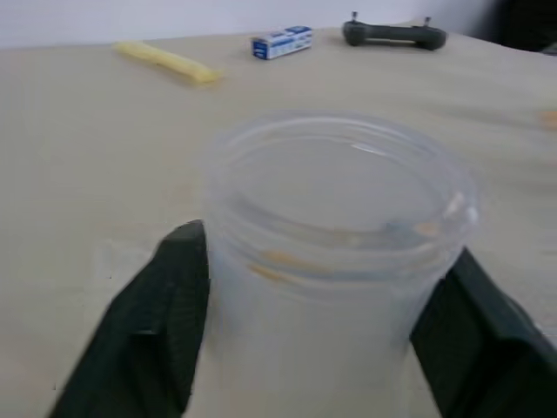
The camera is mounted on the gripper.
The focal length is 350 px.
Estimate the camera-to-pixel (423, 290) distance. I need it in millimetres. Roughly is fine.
around 68 mm

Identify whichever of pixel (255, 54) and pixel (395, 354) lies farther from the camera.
pixel (255, 54)

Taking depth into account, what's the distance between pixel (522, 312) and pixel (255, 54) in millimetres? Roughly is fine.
around 548 mm

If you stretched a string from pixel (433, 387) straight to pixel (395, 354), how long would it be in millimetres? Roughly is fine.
around 10 mm

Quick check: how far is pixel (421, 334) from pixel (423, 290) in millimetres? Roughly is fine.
around 11 mm

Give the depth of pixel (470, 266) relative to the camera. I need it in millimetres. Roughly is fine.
around 68 mm

